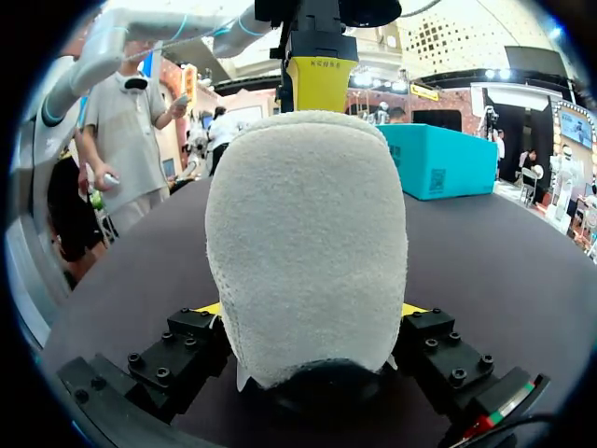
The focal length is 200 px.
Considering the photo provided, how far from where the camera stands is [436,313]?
73 millimetres

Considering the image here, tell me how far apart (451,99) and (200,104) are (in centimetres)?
725.8

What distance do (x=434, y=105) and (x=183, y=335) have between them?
6793 mm

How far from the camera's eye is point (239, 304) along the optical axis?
2.07 inches

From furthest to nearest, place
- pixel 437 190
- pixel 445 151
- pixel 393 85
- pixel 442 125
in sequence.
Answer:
pixel 393 85
pixel 442 125
pixel 437 190
pixel 445 151

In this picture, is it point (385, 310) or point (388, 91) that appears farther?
point (388, 91)

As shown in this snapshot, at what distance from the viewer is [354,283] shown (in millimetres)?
52

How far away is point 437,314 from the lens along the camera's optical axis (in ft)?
0.235

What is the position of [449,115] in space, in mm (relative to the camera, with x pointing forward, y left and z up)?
(3949, -3990, 3322)

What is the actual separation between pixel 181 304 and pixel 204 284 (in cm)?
3.3

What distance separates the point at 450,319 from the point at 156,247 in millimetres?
352

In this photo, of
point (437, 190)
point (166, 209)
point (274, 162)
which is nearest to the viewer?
point (274, 162)

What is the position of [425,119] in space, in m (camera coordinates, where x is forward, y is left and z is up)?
(4.336, -3.293, 3.167)

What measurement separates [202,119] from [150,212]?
16.810ft

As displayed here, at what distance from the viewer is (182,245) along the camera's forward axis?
0.239 meters

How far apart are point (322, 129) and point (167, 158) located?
4.405 meters

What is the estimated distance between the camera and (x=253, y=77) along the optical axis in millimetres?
4874

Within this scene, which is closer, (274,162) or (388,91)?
(274,162)

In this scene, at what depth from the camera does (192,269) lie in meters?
0.190

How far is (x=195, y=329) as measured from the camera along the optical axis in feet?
0.205

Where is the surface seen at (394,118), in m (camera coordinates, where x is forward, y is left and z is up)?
(1.629, -0.829, 1.124)

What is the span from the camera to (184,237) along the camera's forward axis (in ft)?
0.860

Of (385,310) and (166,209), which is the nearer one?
(385,310)
